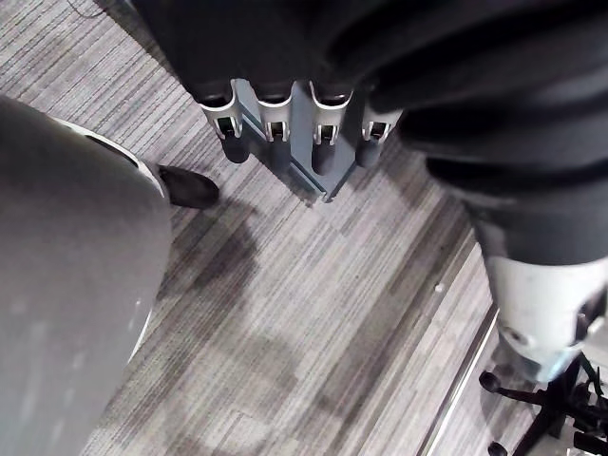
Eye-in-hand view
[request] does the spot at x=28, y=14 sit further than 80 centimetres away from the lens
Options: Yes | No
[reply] No
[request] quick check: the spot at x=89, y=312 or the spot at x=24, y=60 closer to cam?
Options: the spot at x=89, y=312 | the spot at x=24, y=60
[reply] the spot at x=89, y=312
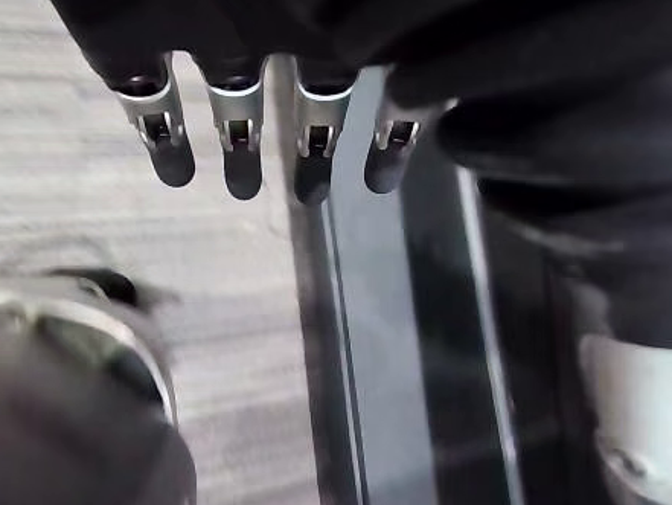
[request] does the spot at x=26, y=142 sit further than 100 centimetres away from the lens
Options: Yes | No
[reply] No
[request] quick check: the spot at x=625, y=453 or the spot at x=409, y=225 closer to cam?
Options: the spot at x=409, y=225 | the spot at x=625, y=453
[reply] the spot at x=625, y=453
